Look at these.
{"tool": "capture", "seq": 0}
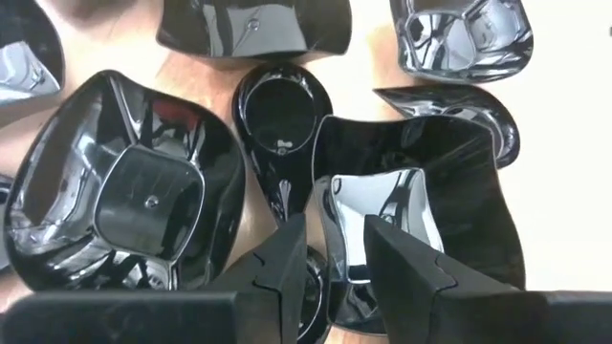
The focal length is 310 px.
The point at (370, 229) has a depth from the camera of 9.6 centimeters.
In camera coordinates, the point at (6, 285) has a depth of 12.7 centimeters.
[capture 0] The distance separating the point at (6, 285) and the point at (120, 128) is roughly 7.9 centimeters.
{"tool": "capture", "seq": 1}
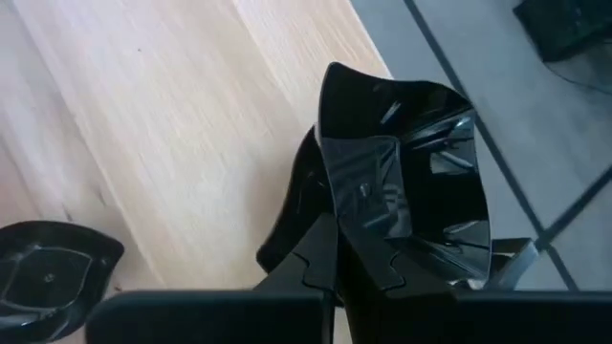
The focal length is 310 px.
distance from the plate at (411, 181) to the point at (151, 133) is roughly 13.2 centimeters
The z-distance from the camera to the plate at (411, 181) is 14.0 centimeters.
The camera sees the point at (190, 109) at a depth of 17.1 centimeters.
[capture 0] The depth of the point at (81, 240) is 11.7 centimeters.
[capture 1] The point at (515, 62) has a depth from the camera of 157.9 centimeters.
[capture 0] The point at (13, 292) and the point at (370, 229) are 14.8 centimeters apart.
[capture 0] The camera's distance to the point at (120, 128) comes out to 13.2 centimeters.
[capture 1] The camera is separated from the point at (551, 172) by 144.0 centimeters.
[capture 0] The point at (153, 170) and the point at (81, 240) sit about 3.7 centimeters from each other.
